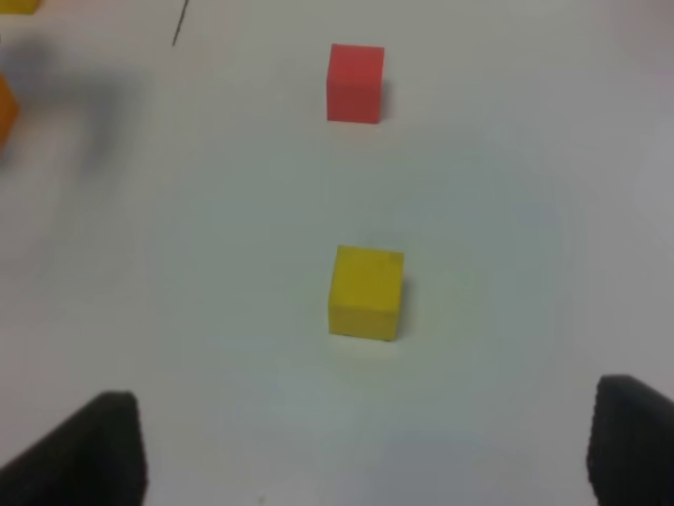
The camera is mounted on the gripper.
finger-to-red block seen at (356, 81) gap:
380 mm
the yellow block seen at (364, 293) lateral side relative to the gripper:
Right
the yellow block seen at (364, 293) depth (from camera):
361 mm
